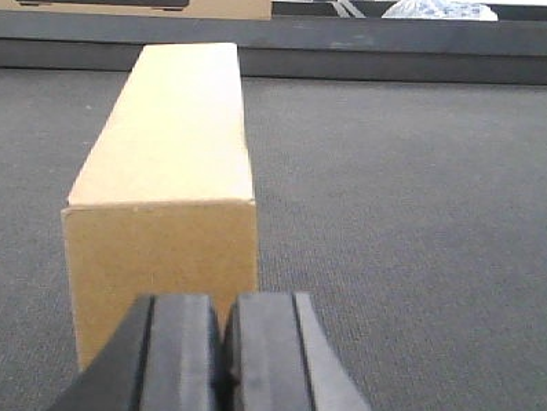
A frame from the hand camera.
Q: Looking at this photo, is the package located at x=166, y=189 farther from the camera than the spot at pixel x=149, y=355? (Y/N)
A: Y
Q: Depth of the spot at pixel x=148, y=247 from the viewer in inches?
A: 7
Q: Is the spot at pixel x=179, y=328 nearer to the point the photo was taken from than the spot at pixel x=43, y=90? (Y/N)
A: Y
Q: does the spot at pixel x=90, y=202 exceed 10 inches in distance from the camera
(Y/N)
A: N
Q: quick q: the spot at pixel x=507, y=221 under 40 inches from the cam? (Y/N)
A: Y
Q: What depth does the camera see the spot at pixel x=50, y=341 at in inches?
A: 14
